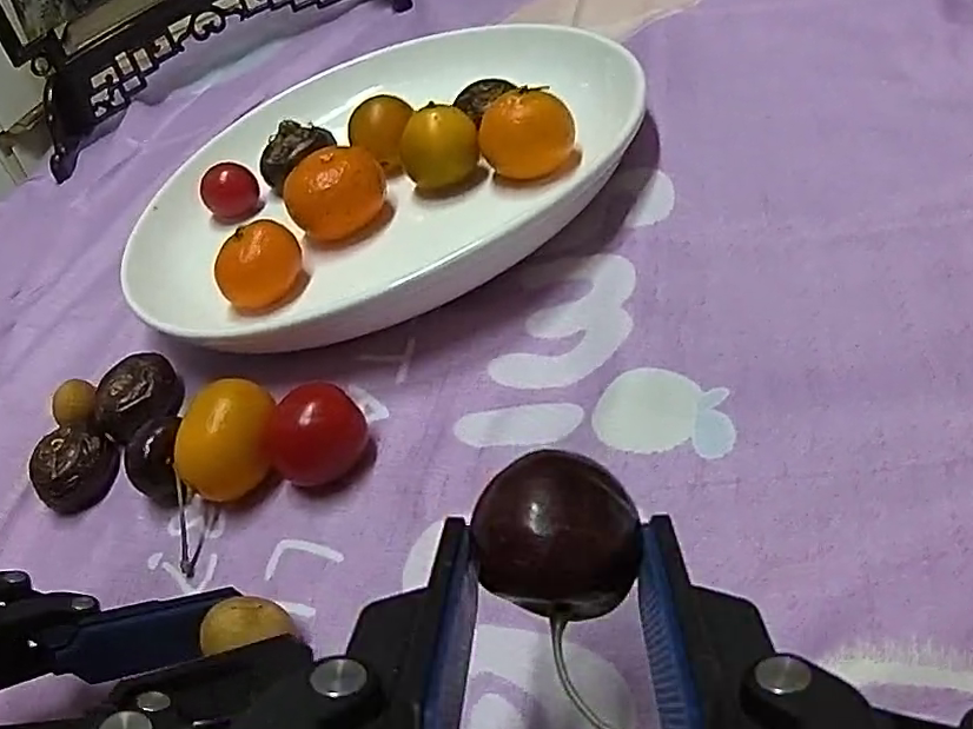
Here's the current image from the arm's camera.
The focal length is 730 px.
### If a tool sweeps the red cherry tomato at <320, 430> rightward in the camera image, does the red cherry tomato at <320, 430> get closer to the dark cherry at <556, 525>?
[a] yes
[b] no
a

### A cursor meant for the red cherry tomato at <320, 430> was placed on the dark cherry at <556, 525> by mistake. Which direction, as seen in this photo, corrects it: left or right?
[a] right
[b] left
b

